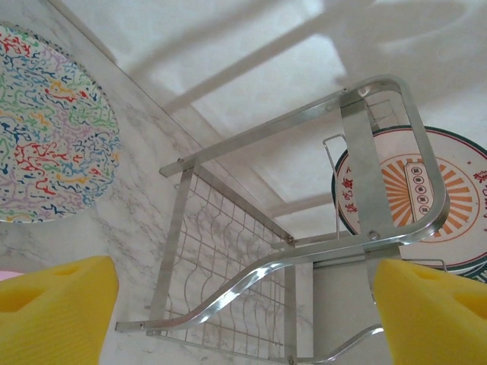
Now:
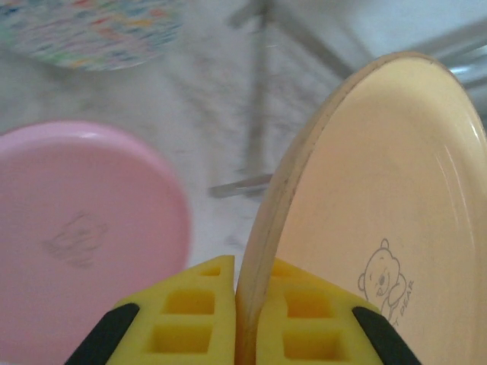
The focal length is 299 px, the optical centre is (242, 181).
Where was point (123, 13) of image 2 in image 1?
[64, 173]
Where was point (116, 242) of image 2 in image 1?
out of view
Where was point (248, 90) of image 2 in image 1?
[167, 229]
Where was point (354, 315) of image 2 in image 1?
on the gripper
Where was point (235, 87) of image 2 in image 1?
[156, 227]
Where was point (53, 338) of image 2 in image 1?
out of view
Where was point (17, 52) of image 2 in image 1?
out of view
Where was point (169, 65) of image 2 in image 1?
[97, 211]
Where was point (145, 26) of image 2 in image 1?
[81, 183]
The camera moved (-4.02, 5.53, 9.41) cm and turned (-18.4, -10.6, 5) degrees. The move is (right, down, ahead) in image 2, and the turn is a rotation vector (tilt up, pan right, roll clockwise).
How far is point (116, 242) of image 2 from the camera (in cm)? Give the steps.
In image 1: out of view, so can't triangulate
Depth ≈ 27.6 cm
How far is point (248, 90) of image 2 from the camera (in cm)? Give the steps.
In image 1: (167, 229)
Lens distortion: small
Corrected for the turn = (167, 229) rotated by (18.4, 10.6, -5) degrees = (224, 136)
Parallax in y = 136 - 90 = 46 px
Pixels from centre = 136 - 181 = -45 px
Depth = (focal length * move down - pixels from centre * move ahead) / parallax = (299 * 5.53 - (-45) * 9.41) / 46 = (1653.47 - (-423.45)) / 46 = 2076.92 / 46 = 45.2 cm
